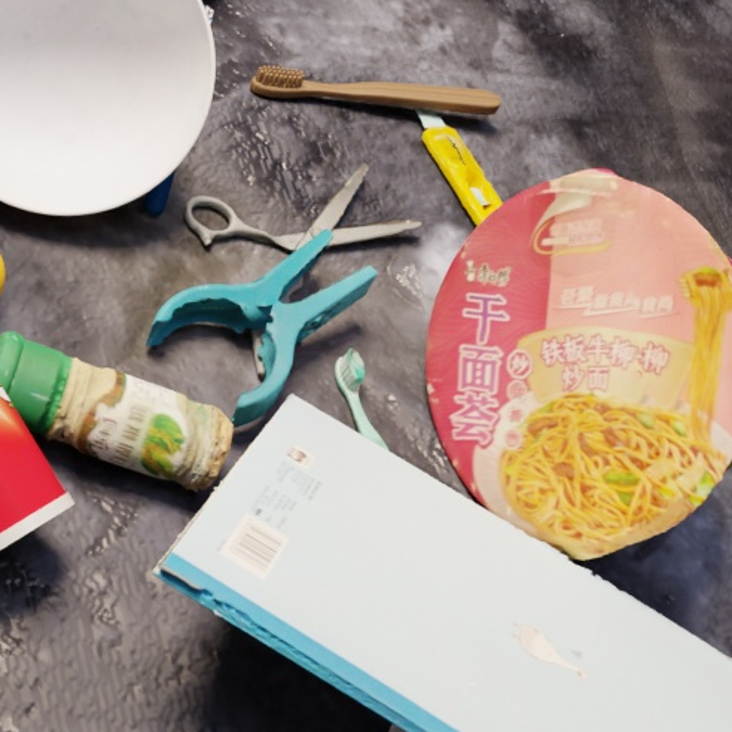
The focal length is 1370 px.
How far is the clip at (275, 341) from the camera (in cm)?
66.9
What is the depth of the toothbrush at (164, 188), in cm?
76.1
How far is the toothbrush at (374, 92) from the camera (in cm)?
82.8
